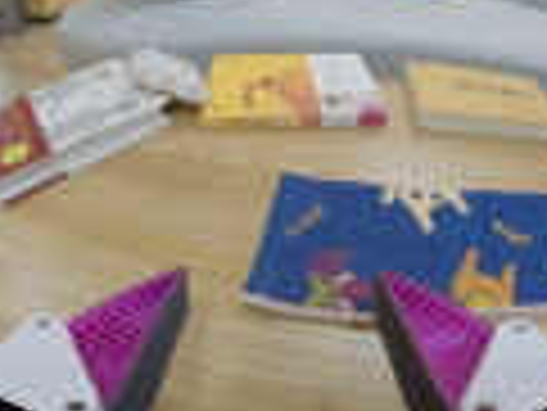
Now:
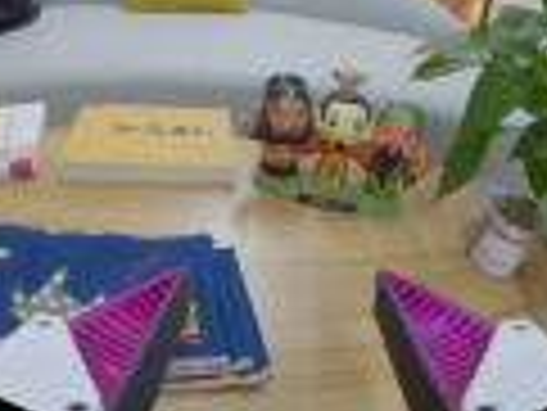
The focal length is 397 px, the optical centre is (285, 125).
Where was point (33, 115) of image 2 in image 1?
[354, 64]
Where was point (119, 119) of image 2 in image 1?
[452, 76]
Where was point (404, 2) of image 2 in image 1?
out of view
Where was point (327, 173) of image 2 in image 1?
out of view
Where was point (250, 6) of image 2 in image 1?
out of view
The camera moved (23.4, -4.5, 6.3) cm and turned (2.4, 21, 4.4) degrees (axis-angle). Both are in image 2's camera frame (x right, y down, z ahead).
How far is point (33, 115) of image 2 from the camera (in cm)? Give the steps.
In image 1: (354, 64)
Lens distortion: too large to triangulate
Depth ≈ 45.5 cm
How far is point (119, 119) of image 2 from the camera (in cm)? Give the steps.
In image 1: (452, 76)
Lens distortion: too large to triangulate
Depth ≈ 47.3 cm
